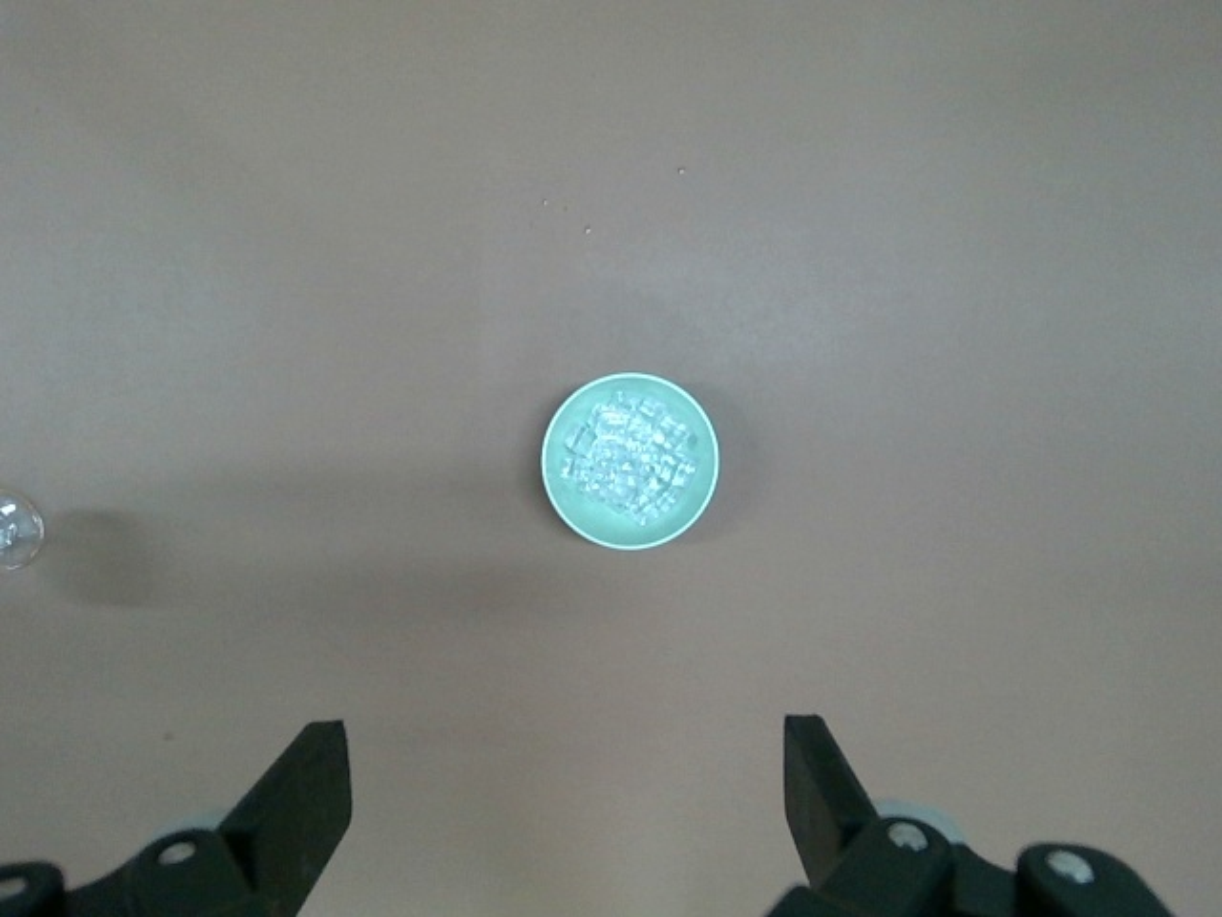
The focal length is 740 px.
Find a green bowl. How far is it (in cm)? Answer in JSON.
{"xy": [613, 530], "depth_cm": 59.1}
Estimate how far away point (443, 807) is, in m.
0.646
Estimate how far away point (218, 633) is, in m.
0.625
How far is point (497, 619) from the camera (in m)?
0.627
